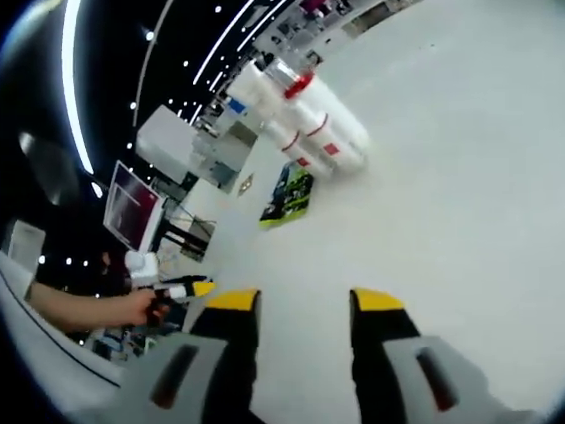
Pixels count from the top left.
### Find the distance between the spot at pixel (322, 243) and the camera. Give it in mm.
Around 237 mm.

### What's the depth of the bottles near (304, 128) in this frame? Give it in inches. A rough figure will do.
Somewhere near 8 in.

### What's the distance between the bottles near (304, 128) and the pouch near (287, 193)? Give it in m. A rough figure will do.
roughly 0.16 m

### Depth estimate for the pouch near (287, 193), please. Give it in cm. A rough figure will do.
I'd say 36 cm.

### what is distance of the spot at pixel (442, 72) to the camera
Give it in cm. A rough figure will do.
Around 18 cm.

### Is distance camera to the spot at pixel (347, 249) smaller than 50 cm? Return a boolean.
True

